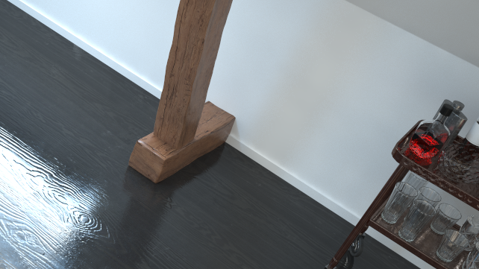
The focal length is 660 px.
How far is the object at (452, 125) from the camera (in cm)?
249.9
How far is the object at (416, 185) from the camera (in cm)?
267.9
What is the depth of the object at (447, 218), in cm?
260.6
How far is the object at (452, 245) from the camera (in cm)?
247.2
